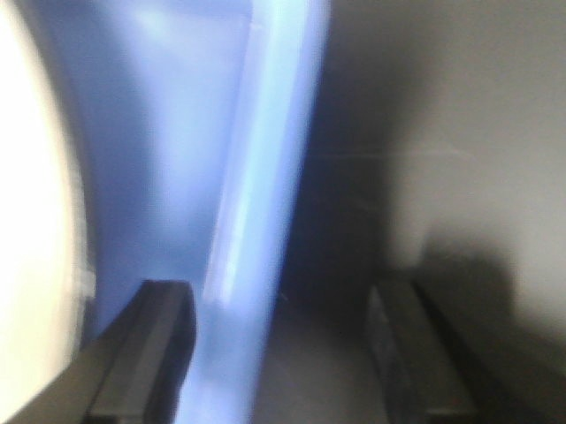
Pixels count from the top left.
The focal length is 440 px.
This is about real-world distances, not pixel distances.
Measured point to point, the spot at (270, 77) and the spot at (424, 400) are 10.2 cm apart.
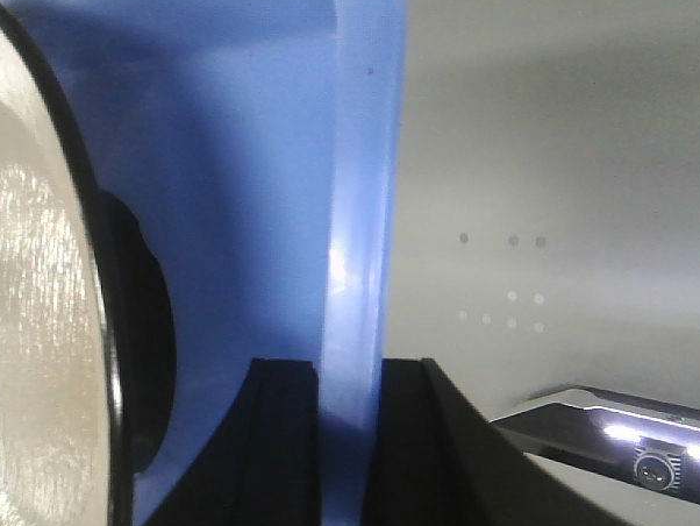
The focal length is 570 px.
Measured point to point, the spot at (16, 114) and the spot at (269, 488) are 13.4 cm apart.
